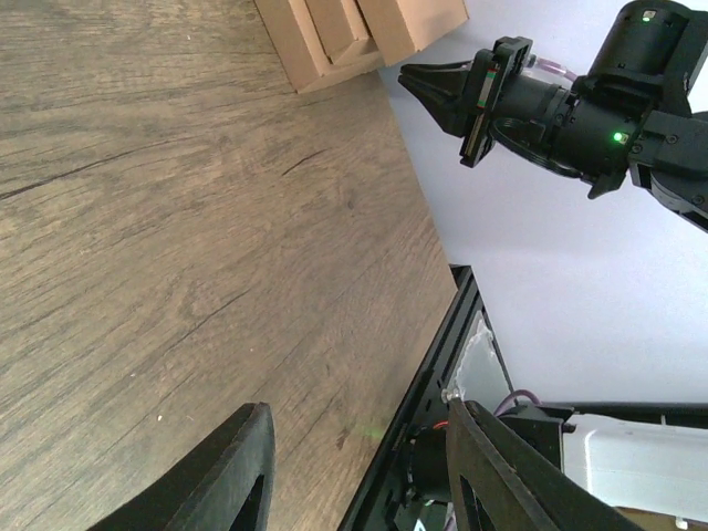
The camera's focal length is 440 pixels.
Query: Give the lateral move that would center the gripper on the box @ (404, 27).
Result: Best guess: 0.035 m right.
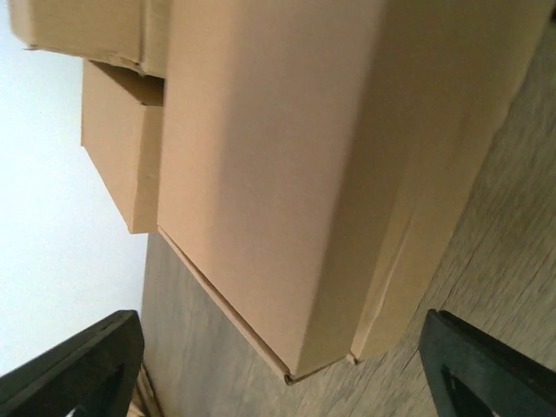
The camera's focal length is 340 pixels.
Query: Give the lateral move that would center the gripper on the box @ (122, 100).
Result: Best guess: 0.107 m left.
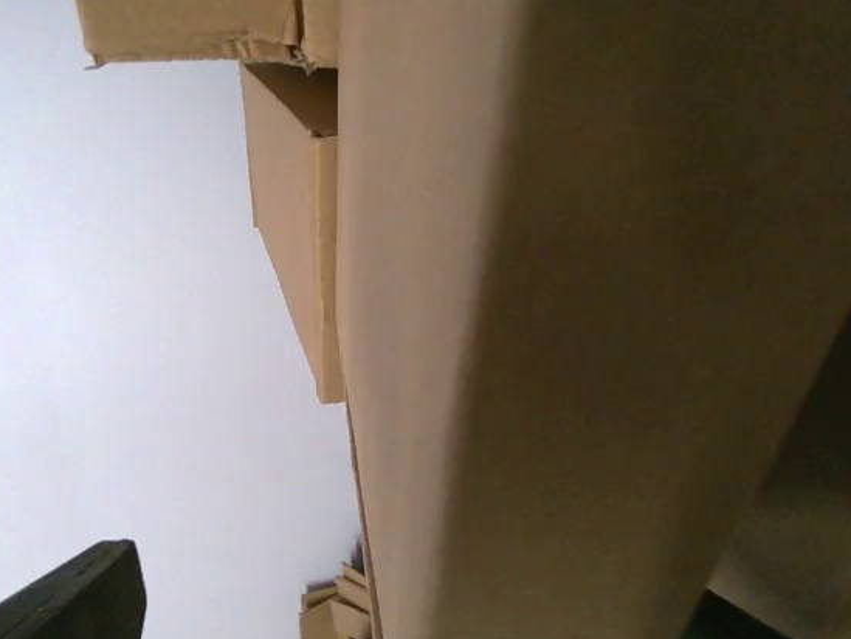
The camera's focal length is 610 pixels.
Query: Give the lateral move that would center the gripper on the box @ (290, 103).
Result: Best guess: 0.025 m left.
